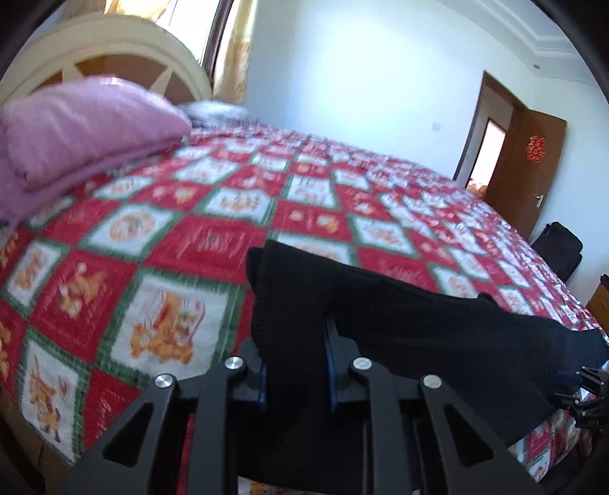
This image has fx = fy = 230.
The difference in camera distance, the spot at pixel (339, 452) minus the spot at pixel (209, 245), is -12.5 centimetres.
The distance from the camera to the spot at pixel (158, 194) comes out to 26.5 centimetres.
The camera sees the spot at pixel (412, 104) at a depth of 176.7 centimetres.
